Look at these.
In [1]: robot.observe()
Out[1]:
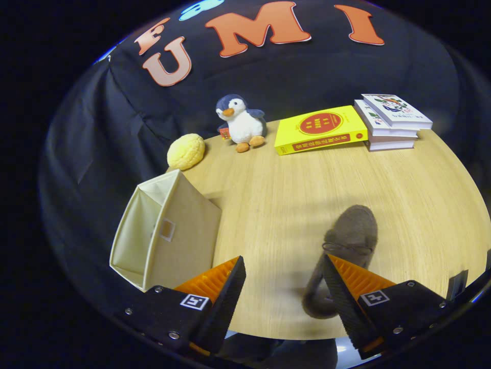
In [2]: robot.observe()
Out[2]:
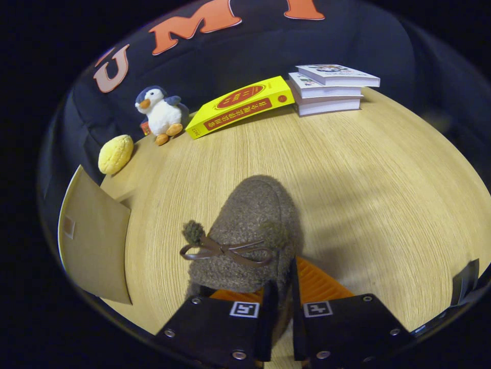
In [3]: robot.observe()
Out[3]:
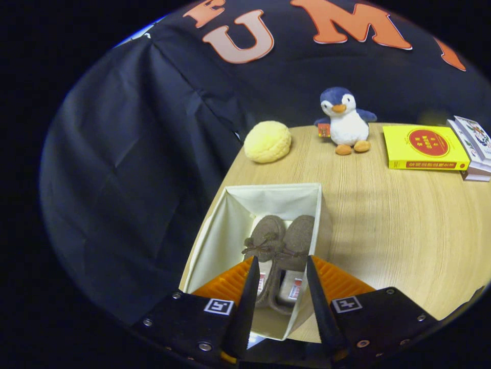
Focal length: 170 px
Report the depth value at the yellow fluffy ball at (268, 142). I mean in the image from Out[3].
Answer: 21.0 in
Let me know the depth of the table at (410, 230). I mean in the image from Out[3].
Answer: 8.5 in
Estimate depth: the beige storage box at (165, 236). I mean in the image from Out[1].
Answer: 10.0 in
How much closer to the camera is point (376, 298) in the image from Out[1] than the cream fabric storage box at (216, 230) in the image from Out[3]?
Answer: 11.2 in
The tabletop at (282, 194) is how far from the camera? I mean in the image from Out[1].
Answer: 15.6 in
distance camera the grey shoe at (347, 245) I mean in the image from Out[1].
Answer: 7.5 in
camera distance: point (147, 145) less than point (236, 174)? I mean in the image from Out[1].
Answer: no
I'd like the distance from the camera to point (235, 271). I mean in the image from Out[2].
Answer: 4.2 in
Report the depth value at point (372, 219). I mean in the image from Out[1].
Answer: 8.1 in
